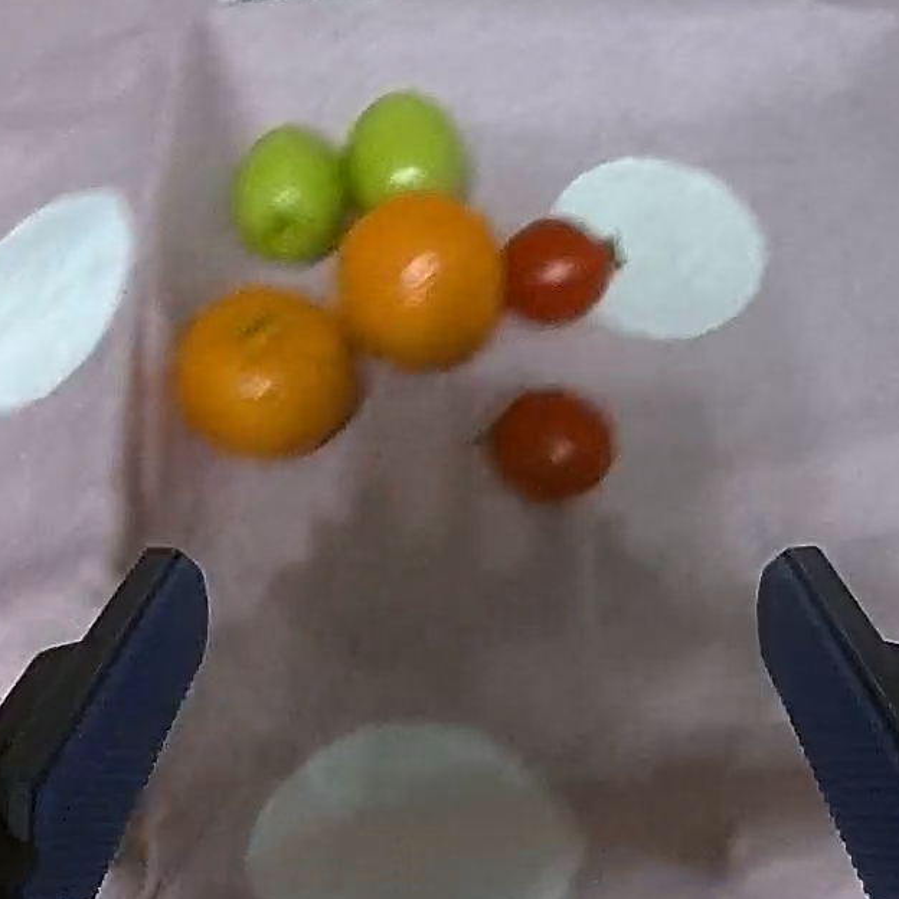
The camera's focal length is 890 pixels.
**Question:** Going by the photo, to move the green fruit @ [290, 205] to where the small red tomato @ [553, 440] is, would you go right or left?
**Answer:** right

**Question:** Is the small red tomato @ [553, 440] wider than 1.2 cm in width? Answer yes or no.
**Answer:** yes

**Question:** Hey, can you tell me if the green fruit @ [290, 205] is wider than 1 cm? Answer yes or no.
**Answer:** yes

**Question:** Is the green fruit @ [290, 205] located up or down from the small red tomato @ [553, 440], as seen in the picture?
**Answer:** up

